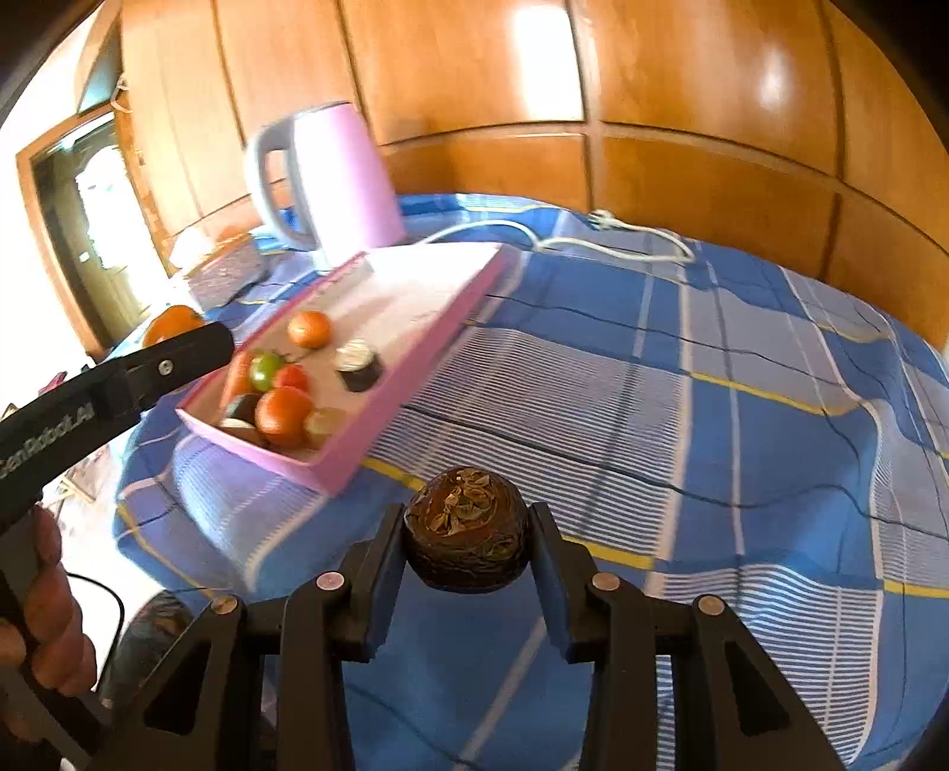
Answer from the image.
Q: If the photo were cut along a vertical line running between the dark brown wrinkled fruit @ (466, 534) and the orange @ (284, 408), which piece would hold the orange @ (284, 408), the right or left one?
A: Left
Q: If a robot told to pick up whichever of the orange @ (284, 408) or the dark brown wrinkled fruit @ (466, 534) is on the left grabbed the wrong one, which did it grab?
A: The dark brown wrinkled fruit
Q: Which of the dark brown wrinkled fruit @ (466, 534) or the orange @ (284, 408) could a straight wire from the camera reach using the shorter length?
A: The dark brown wrinkled fruit
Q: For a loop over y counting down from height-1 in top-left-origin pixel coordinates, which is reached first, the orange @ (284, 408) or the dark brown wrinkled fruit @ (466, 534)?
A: The dark brown wrinkled fruit
